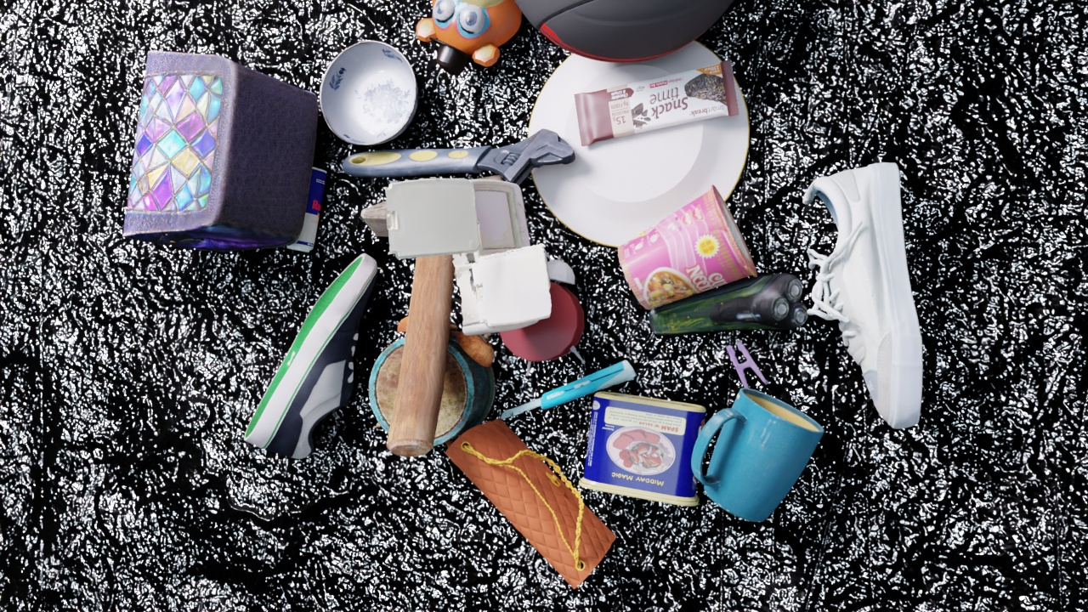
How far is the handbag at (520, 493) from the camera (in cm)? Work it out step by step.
Edges: (472, 427), (599, 563)
True size across the view ≈ 18.2 cm
Apparent size = √((599 − 472)² + (563 − 427)²) = 186 px
Focal length ≈ 780 px
Distance from the camera = focal length × true size ÷ apparent size = 780 × 18.2 ÷ 186 = 76.3 cm
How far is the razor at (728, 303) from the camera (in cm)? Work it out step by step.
Edges: (649, 320), (807, 307)
True size across the view ≈ 15.2 cm
Apparent size = √((807 − 649)² + (320 − 307)²) = 159 px
Distance from the camera = focal length × true size ÷ apparent size = 780 × 15.2 ÷ 159 = 74.6 cm
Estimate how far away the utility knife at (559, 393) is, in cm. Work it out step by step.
Edges: (503, 419), (633, 367)
True size across the view ≈ 14.4 cm
Apparent size = √((633 − 503)² + (419 − 367)²) = 140 px
Distance from the camera = focal length × true size ÷ apparent size = 780 × 14.4 ÷ 140 = 80.2 cm
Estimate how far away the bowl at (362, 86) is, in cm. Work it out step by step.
Edges: (368, 40), (368, 145)
True size across the view ≈ 11.6 cm
Apparent size = 145 − 40 = 105 px
Distance from the camera = focal length × true size ÷ apparent size = 780 × 11.6 ÷ 105 = 86.2 cm
